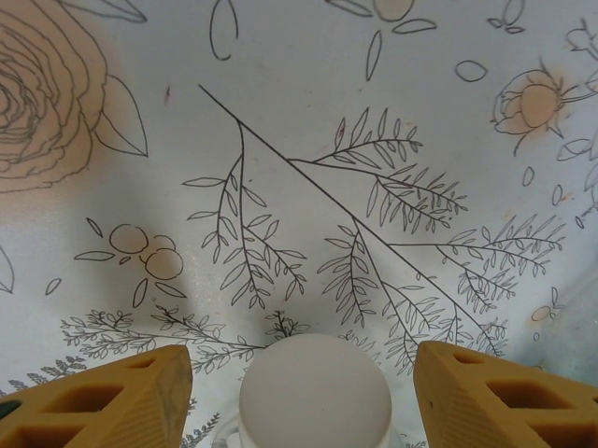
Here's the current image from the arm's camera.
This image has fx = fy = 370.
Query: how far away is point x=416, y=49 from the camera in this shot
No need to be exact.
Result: 3 inches
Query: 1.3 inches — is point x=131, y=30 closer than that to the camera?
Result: no
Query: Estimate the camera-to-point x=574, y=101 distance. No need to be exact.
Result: 4 inches
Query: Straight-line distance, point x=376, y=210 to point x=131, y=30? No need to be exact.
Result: 3 inches
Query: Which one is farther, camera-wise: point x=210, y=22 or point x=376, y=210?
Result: point x=376, y=210
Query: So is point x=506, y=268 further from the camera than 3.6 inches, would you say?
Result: yes
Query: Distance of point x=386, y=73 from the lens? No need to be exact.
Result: 3 inches
